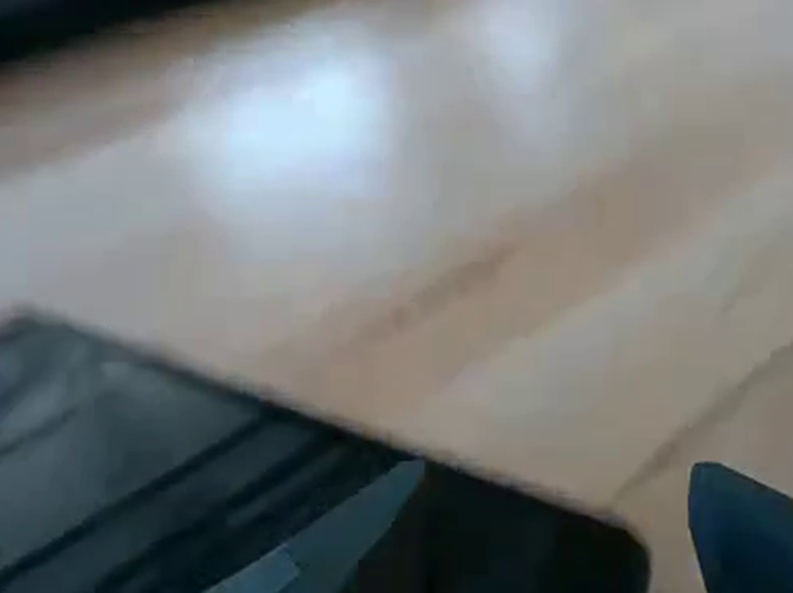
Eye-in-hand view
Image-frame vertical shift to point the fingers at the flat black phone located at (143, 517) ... down
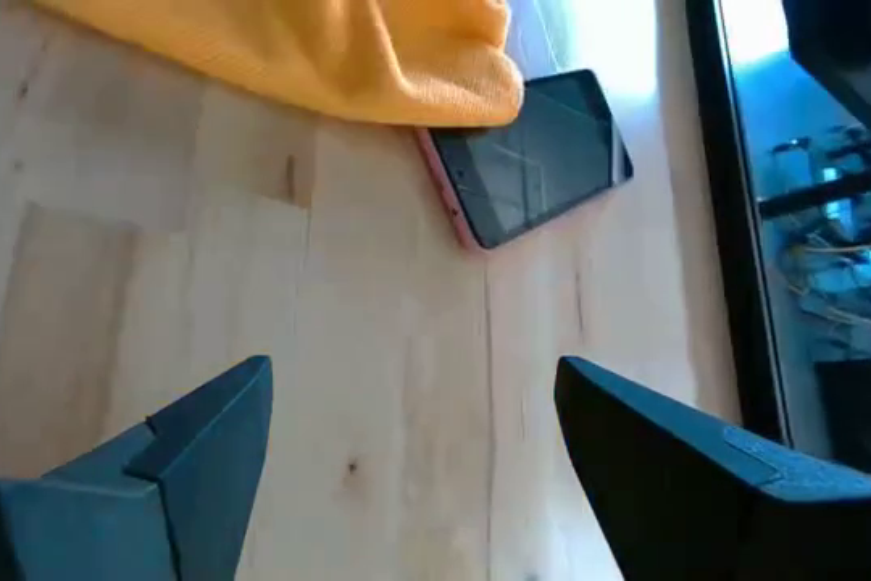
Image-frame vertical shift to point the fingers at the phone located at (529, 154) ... up
